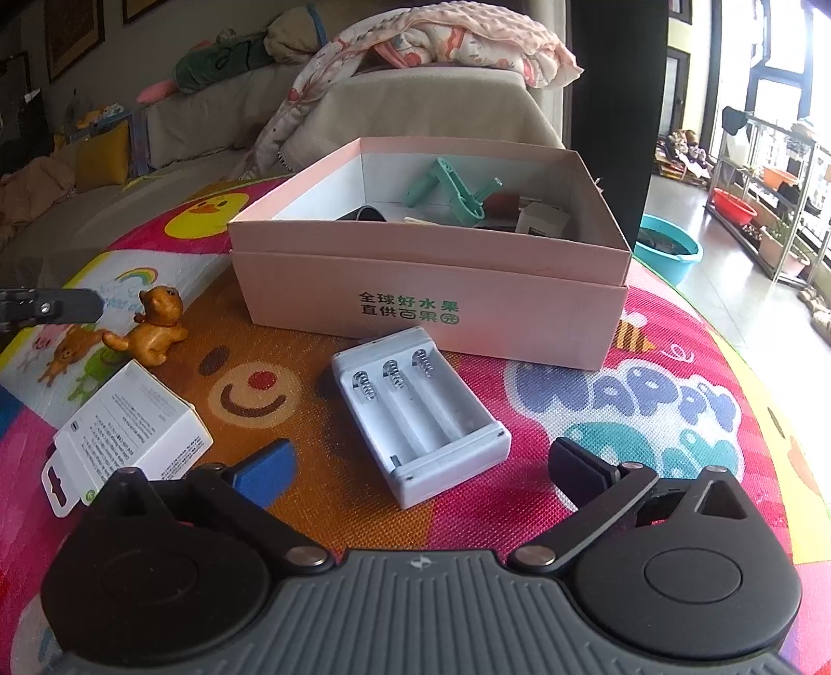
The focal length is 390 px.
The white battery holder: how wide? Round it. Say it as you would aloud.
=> Five centimetres
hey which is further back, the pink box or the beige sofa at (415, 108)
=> The beige sofa
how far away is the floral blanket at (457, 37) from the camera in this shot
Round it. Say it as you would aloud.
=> Thirty-eight centimetres
